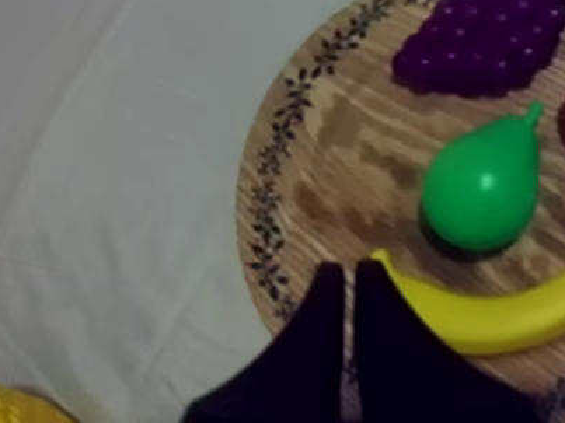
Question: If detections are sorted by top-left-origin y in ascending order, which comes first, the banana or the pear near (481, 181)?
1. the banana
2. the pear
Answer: 2

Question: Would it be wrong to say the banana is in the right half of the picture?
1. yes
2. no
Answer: 2

